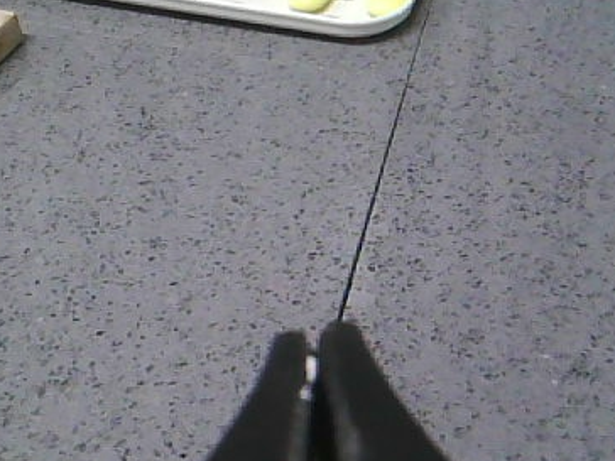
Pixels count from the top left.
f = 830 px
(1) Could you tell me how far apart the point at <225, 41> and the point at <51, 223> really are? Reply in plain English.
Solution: The distance from the point at <225, 41> to the point at <51, 223> is 0.152 m.
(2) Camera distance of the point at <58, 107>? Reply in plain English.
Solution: Relative to the camera, the point at <58, 107> sits at a depth of 0.402 m.
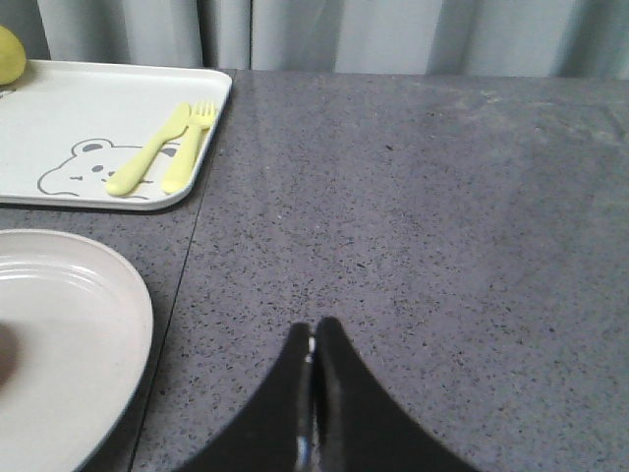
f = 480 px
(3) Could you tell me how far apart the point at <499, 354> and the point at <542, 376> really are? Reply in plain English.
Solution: The distance from the point at <499, 354> to the point at <542, 376> is 0.025 m.
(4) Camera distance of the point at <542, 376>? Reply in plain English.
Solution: Relative to the camera, the point at <542, 376> sits at a depth of 0.282 m.
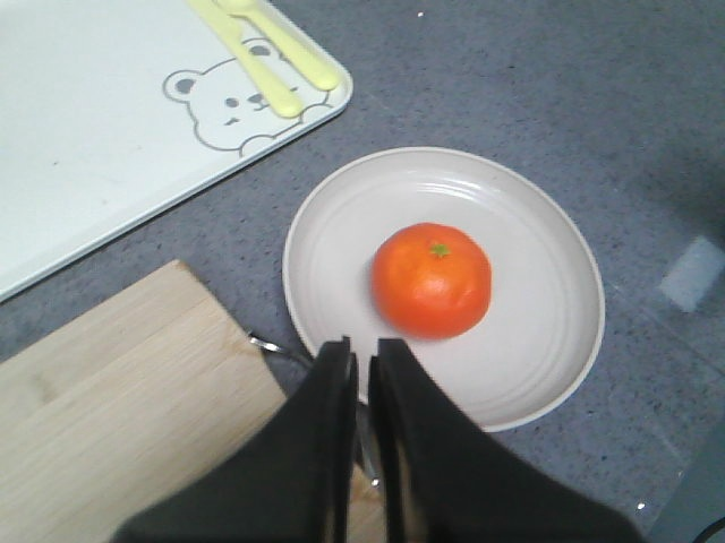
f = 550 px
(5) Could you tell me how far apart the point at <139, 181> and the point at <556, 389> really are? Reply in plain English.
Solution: The distance from the point at <139, 181> to the point at <556, 389> is 0.298 m.
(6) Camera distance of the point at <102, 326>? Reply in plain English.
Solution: Relative to the camera, the point at <102, 326> sits at a depth of 0.311 m.
